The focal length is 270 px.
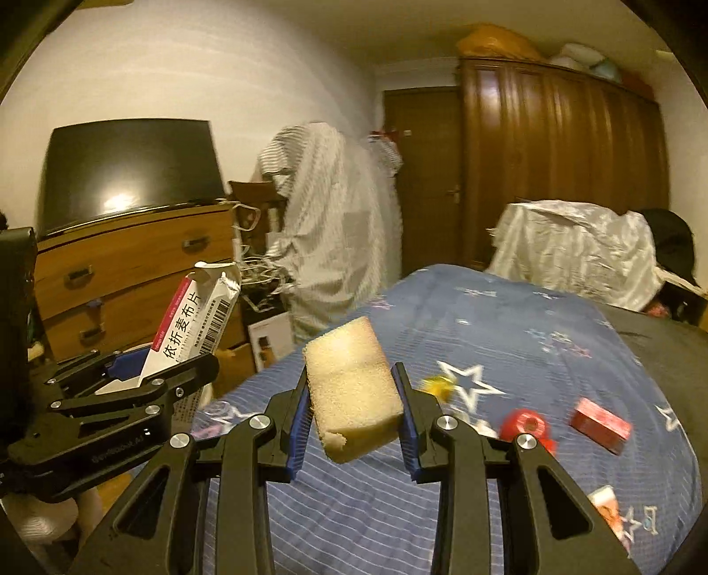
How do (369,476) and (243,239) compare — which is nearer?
(369,476)

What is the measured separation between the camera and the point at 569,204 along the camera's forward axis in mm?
1330

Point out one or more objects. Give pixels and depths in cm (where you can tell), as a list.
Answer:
- blue bedspread (509,336): 64.2 cm
- beige sponge block (354,389): 9.5 cm
- red box (600,425)

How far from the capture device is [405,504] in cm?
24.3

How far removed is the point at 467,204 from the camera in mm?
1893

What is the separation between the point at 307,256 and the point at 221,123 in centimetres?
91.6

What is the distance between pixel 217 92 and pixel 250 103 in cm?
24.3

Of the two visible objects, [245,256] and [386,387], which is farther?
[245,256]

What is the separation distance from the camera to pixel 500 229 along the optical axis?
1425 mm

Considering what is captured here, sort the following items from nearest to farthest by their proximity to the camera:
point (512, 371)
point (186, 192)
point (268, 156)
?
point (512, 371), point (186, 192), point (268, 156)

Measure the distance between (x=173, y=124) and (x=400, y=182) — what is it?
2.18 m

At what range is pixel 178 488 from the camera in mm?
45

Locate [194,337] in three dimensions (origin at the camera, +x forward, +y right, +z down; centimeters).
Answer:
(17.6, -11.8, 2.5)

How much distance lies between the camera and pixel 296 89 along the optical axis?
4.749ft

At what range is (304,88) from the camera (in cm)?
150.6

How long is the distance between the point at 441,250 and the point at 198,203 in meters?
2.25

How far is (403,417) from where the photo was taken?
0.285 ft

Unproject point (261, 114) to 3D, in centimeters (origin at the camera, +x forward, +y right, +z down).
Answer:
(130.4, -56.6, -116.3)
